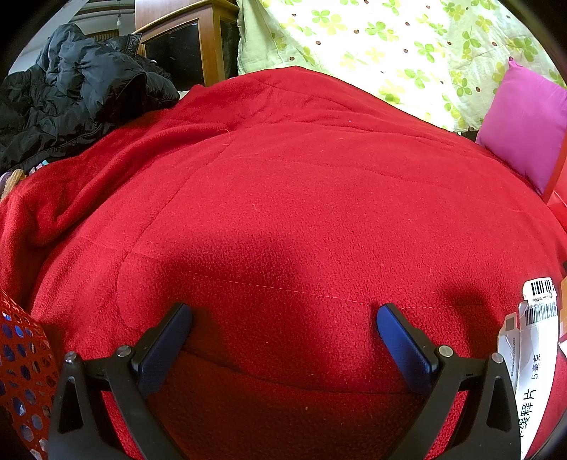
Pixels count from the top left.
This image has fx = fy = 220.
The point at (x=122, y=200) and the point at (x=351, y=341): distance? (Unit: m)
Approx. 0.25 m
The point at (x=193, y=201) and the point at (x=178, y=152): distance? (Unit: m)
Approx. 0.14 m
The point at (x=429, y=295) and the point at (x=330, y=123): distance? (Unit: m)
Approx. 0.32 m
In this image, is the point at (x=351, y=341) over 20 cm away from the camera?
No
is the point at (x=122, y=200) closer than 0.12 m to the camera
No
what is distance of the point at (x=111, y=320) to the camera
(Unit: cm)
Approx. 10 cm
